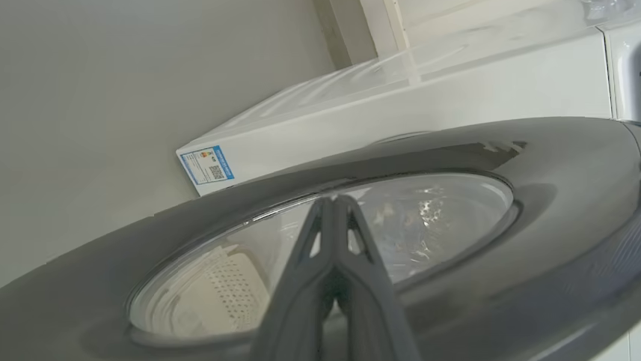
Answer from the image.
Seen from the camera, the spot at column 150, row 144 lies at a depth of 26 in.
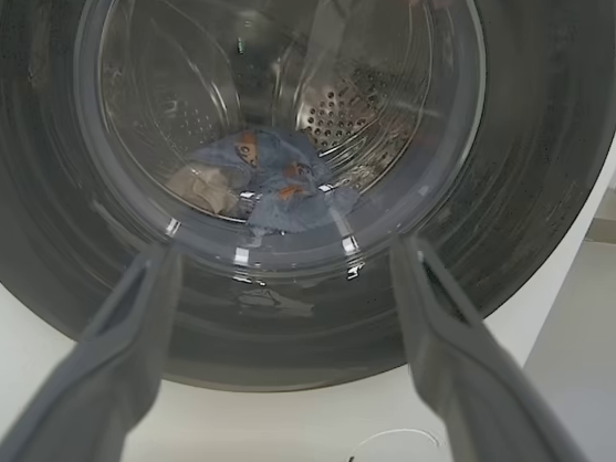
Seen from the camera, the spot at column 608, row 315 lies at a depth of 40 in.
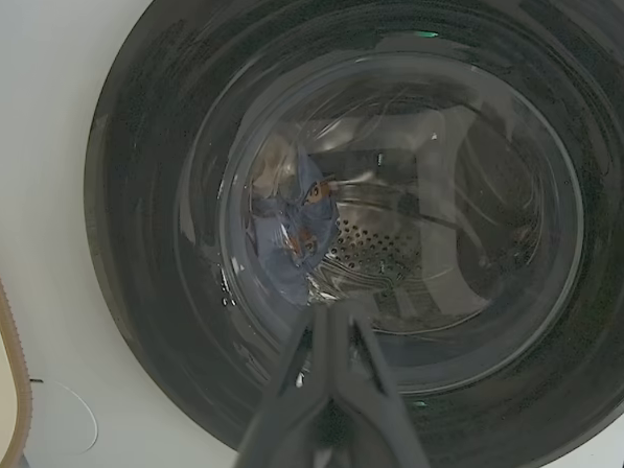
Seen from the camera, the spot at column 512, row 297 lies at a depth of 16 in.
